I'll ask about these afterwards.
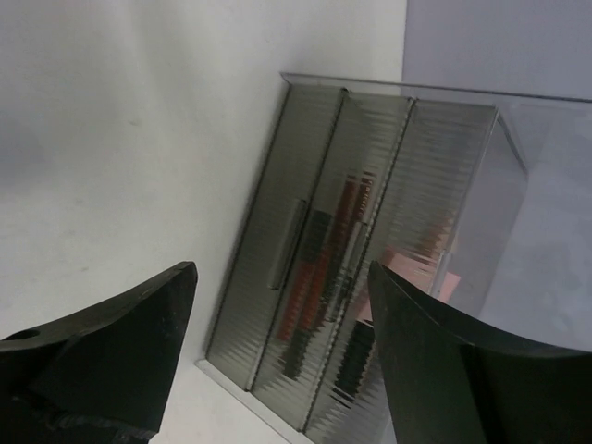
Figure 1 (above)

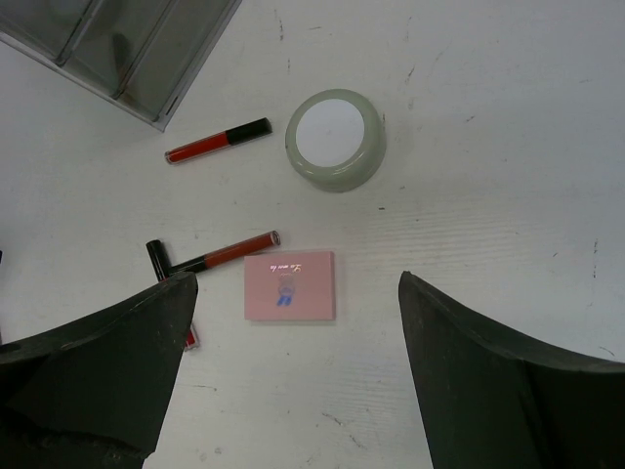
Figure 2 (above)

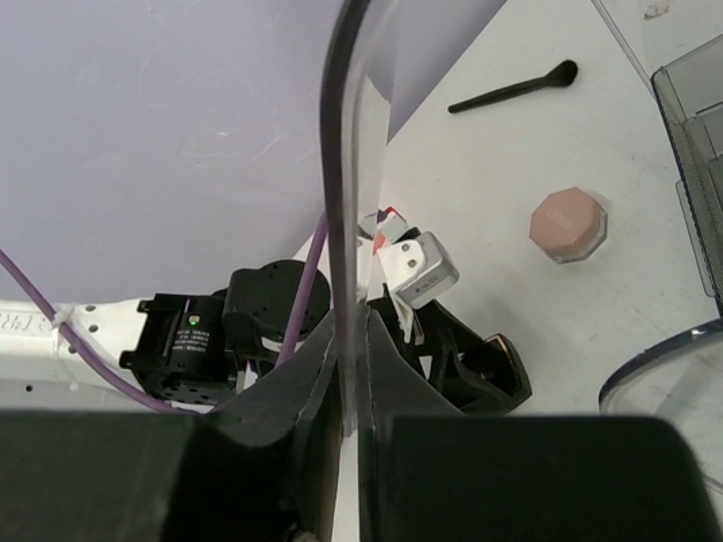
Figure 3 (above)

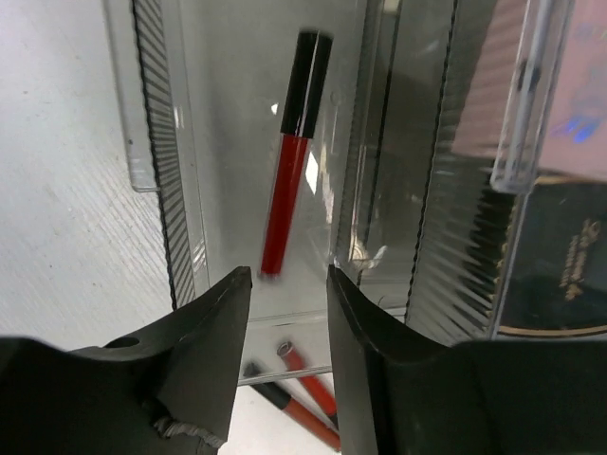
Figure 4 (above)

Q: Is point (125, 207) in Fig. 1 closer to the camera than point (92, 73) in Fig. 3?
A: Yep.
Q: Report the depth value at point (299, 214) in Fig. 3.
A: 88 cm.
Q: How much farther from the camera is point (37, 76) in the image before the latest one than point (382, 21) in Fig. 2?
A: 34 cm.
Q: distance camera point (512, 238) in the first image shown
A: 35 cm.
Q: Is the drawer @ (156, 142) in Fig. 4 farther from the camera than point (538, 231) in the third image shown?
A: Nope.
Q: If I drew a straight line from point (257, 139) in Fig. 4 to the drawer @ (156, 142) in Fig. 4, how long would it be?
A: 11 cm.
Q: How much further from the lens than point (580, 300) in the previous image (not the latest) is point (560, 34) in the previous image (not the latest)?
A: 18 cm.
